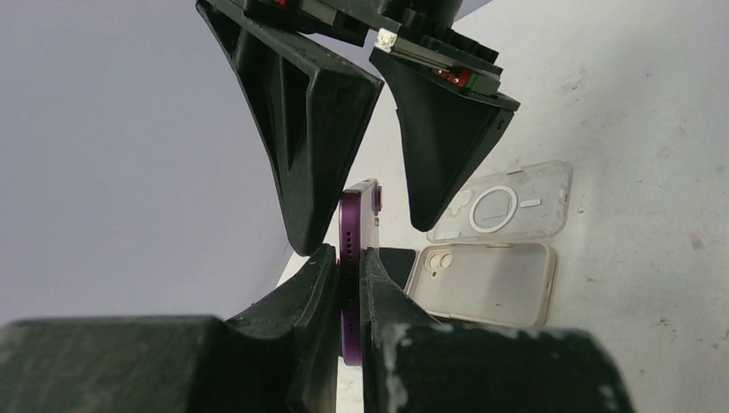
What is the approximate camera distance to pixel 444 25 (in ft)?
0.46

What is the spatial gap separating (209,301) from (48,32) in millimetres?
478

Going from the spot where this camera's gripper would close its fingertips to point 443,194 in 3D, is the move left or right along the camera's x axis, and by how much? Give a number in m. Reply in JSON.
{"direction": "right", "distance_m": 0.049}

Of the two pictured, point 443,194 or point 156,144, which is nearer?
point 443,194

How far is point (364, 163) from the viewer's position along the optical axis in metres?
0.68

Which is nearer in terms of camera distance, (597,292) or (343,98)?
(343,98)

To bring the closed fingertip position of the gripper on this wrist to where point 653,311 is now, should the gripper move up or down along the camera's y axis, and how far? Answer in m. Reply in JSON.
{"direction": "down", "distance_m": 0.046}

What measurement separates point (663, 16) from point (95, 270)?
2.566 feet

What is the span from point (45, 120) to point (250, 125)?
0.30m

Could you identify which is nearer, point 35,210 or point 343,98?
point 343,98

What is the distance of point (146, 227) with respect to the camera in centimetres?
61.3

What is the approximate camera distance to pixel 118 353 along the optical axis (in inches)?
1.27

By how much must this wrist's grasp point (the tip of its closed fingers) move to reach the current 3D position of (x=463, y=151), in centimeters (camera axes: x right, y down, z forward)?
(5.7, -4.7, 4.0)

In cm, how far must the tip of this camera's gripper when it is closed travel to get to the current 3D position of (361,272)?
3.3

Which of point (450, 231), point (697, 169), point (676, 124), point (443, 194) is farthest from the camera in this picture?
point (450, 231)

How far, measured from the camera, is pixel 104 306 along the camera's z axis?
58.3cm

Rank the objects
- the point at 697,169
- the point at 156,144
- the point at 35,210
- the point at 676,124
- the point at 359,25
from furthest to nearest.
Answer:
the point at 156,144 → the point at 35,210 → the point at 676,124 → the point at 697,169 → the point at 359,25

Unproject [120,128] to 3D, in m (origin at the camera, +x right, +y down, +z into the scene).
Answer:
(-0.386, -0.132, 0.589)

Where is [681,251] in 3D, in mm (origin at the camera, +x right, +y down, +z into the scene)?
(205, 26, 236)

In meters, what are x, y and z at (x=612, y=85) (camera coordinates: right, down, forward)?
(0.233, -0.117, 0.342)

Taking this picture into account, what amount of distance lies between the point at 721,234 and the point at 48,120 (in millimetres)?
760

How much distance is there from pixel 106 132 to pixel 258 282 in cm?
35.9

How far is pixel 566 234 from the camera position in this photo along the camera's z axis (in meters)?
0.30

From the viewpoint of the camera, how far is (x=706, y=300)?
0.21m

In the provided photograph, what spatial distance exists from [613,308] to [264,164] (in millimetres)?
614

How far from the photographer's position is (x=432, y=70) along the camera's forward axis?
0.506 feet

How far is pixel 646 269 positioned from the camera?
0.808ft
